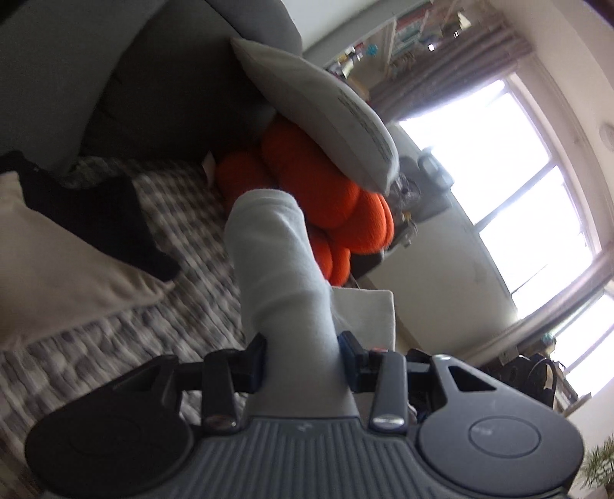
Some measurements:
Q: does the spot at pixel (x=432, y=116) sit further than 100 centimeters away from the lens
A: Yes
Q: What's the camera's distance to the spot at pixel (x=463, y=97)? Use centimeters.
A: Roughly 162.8 centimeters
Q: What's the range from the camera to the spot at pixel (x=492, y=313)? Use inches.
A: Roughly 89.9 inches
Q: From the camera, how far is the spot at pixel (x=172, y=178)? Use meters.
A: Roughly 0.442 meters
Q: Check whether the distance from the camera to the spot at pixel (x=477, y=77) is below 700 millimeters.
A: No
